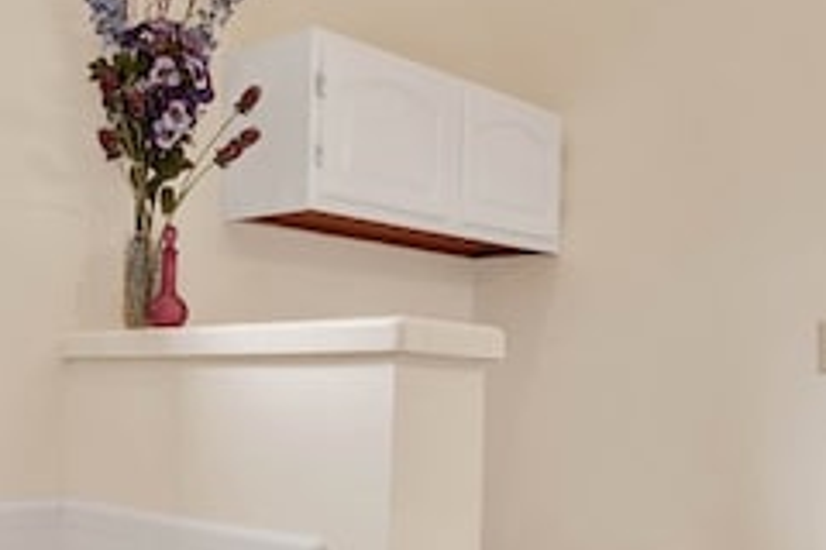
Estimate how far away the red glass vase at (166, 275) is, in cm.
194.3
